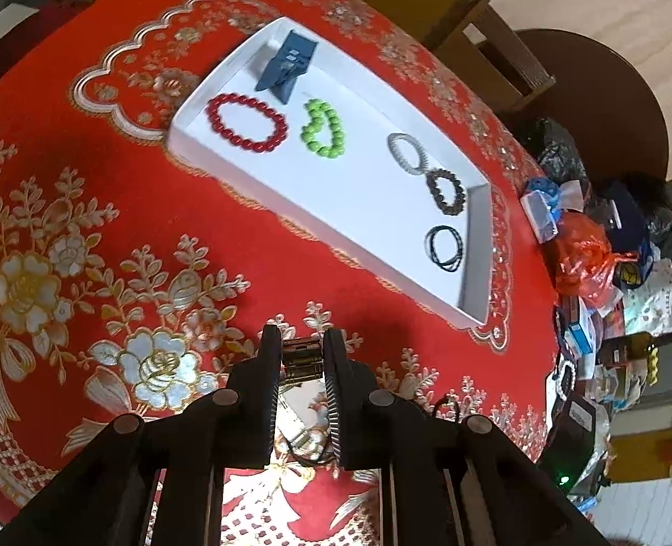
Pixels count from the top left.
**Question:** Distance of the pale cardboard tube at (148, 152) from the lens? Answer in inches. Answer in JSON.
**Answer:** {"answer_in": null}

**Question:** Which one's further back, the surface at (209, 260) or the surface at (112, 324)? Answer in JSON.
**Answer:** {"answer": "surface at (209, 260)"}

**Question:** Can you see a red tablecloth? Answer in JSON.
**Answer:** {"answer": true}

